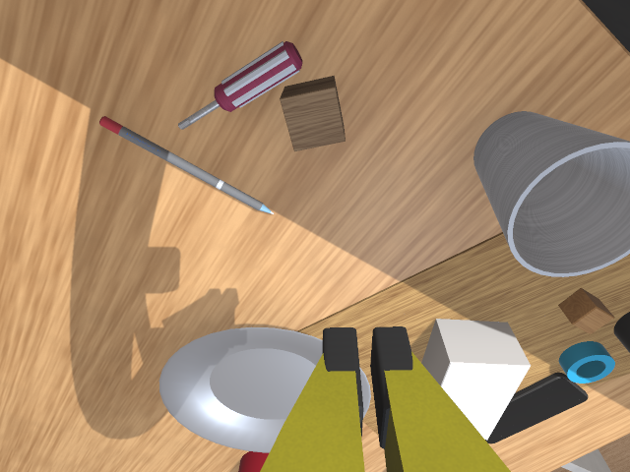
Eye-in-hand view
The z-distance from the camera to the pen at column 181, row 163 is thirty-one centimetres.
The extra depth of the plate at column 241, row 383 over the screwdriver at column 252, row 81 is twenty-one centimetres.
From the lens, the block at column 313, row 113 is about twenty-five centimetres away.
